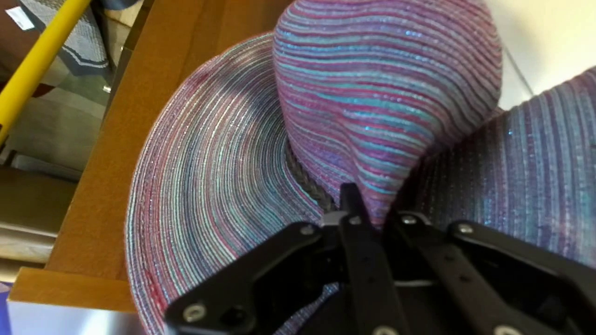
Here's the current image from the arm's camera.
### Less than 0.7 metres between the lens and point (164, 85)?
yes

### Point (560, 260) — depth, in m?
0.102 metres

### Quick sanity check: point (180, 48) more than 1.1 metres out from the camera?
no

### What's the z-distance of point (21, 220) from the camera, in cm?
223.6 centimetres

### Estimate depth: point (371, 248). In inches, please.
4.0 inches

